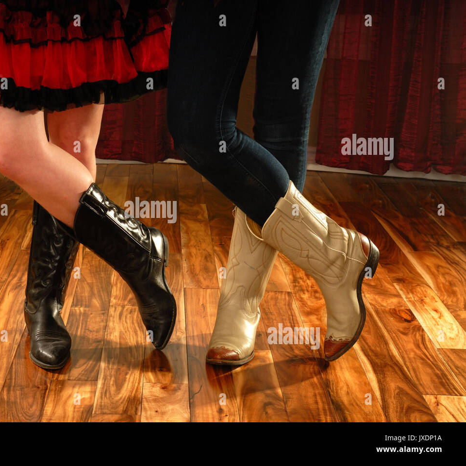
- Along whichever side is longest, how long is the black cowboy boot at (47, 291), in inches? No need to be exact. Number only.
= 13
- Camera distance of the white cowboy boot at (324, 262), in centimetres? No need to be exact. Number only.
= 193
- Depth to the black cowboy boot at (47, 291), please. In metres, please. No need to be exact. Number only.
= 2.05
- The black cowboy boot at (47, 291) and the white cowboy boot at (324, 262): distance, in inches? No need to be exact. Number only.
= 24
